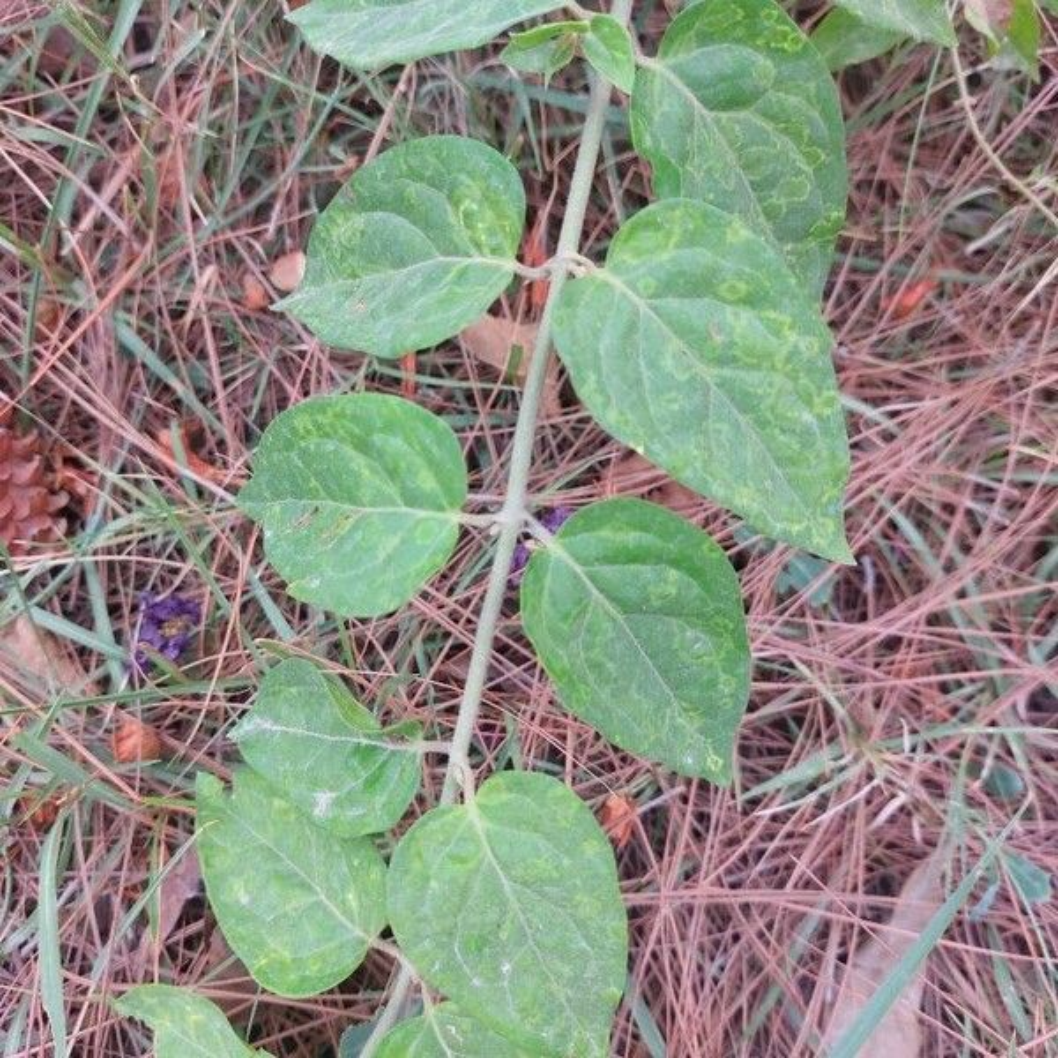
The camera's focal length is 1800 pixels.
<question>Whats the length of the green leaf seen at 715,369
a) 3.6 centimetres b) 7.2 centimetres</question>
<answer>b</answer>
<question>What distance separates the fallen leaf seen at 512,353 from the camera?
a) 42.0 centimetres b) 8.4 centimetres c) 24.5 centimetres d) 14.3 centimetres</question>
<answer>a</answer>
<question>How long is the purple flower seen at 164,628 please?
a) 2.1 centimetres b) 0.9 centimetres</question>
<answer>a</answer>
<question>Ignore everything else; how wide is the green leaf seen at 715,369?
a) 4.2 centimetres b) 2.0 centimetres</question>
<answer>a</answer>
